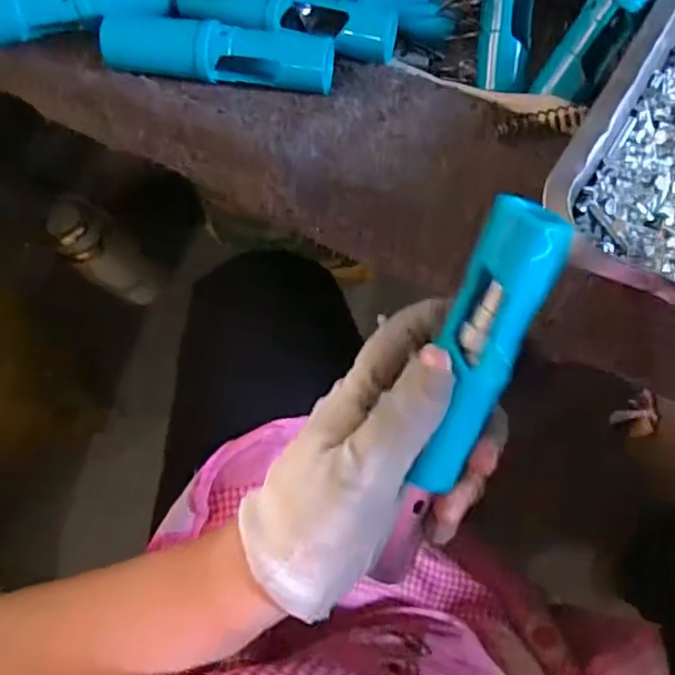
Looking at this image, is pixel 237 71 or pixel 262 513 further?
pixel 237 71

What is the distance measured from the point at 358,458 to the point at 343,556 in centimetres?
3.8

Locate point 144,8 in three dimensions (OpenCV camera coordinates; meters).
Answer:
(-0.104, -0.177, 0.335)

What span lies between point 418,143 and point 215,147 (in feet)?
0.367

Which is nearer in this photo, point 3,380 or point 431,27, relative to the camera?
point 431,27

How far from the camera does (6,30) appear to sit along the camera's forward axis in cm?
34.7

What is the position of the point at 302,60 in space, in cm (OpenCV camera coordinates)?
(-1.8, -14.4, 31.9)

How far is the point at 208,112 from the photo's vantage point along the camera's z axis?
13.11 inches

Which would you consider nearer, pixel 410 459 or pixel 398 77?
pixel 410 459

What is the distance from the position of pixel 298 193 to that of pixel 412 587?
1.066 feet

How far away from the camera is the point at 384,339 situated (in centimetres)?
26.3

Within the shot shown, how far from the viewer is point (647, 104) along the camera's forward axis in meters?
0.298

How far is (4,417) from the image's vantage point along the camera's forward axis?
830 millimetres

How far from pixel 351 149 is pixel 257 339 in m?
0.227

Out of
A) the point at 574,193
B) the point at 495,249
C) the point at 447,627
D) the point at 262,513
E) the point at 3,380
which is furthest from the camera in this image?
the point at 3,380

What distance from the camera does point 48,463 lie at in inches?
35.33

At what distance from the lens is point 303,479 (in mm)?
241

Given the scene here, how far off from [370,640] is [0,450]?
1.962 feet

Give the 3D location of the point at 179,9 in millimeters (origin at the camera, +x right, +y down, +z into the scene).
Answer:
(-87, -180, 340)

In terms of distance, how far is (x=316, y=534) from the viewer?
235mm

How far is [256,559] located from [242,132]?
20.8cm

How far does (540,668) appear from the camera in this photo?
1.547 ft

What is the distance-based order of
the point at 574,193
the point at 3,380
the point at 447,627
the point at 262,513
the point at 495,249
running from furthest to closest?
the point at 3,380
the point at 447,627
the point at 574,193
the point at 262,513
the point at 495,249
